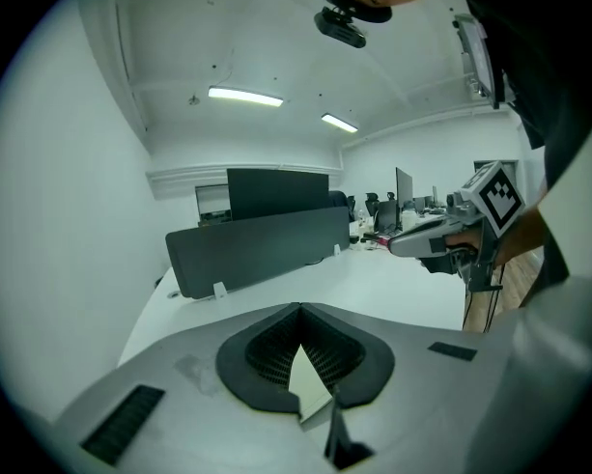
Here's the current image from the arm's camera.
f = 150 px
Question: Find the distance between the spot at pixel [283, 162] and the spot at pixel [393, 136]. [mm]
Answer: 3088 millimetres

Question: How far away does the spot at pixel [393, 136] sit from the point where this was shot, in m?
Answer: 3.005 metres

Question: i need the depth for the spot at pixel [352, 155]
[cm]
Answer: 409.1 centimetres

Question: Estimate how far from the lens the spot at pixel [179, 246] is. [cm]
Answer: 37.8 centimetres

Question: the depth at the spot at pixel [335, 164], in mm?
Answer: 4366 millimetres

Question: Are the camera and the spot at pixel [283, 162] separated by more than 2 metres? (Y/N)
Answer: Y

